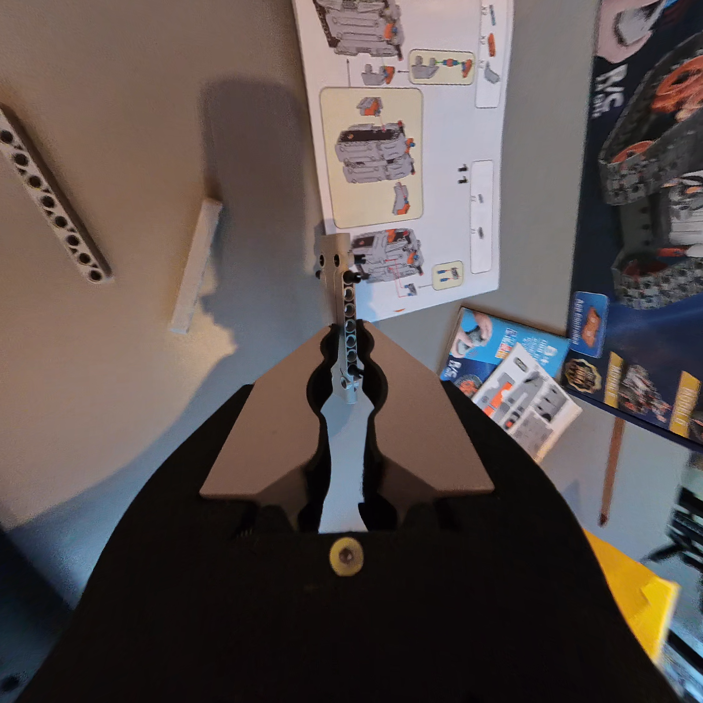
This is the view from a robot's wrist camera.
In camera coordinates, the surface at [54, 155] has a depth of 13 cm.
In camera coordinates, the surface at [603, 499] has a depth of 38 cm.
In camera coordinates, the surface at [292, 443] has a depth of 8 cm.
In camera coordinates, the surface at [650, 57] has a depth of 17 cm.
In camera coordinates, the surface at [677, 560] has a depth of 258 cm.
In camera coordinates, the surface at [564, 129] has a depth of 21 cm.
